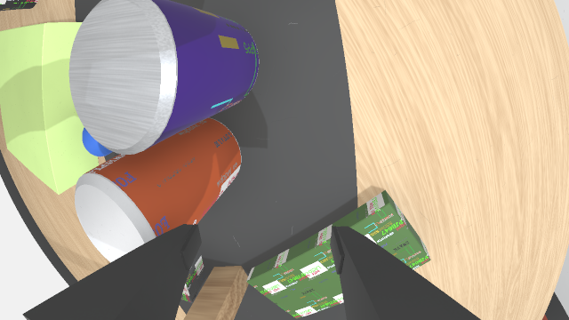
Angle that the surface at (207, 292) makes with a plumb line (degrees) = 0
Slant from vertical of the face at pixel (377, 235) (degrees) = 90
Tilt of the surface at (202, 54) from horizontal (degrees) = 90
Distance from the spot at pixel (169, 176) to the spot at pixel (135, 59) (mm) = 63
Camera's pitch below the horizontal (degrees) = 65
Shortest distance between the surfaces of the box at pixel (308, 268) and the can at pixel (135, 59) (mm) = 130
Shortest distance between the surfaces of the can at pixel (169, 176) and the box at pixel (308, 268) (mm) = 88
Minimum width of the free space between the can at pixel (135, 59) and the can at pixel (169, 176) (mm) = 7
